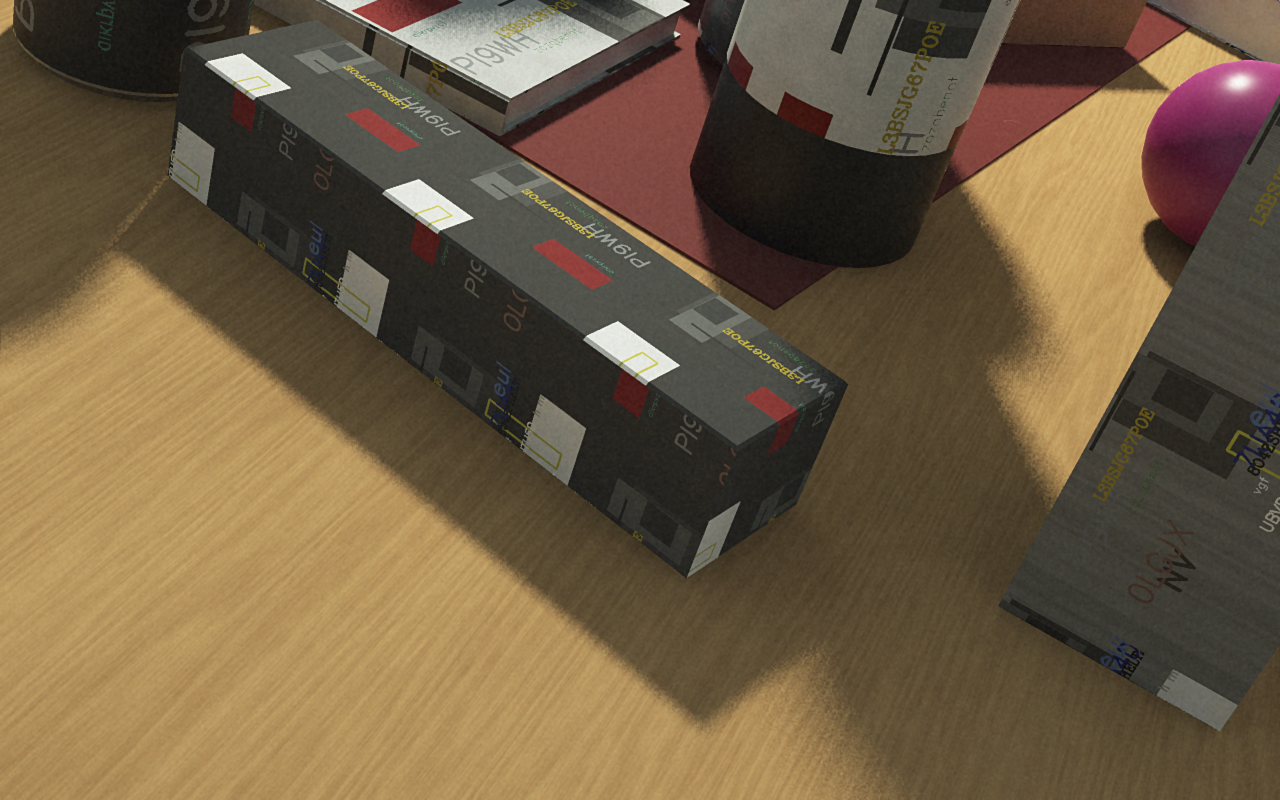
(1) The box at pixel (505, 289) is how far from the camera in millimeters? A rough figure will do. Answer in a sentence.
Solution: The distance from the camera to the box at pixel (505, 289) is 396 millimetres.
(2) At what distance from the camera does point (721, 285) appear in millimeters? A rough figure will do. Answer in a sentence.
Solution: Seen from the camera, point (721, 285) lies at a depth of 497 millimetres.
(3) Distance of point (308, 211) relative to point (279, 722) in millimeters? A rough figure will do. Answer in a sentence.
Solution: In the real scene, point (279, 722) and point (308, 211) are separated by 151 millimetres, point to point.
(4) Pick the farther one: point (308, 211) or point (279, 722). Answer in a sentence.
Solution: Between point (308, 211) and point (279, 722), the more distant from the lens is point (308, 211).
